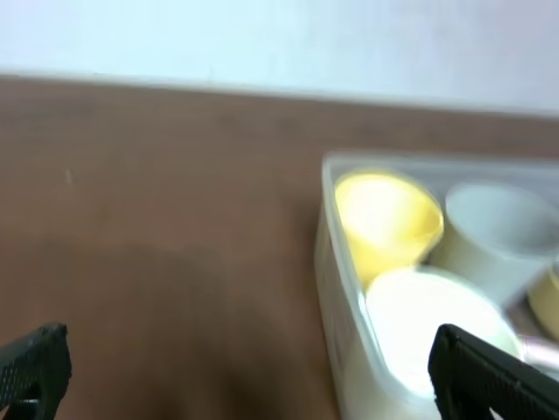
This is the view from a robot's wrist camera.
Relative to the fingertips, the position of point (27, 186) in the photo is higher.
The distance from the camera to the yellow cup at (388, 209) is 292 mm.
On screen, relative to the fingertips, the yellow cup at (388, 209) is higher.
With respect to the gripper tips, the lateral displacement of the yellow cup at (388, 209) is 111 mm to the right.
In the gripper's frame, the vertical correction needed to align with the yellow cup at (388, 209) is 56 mm down.
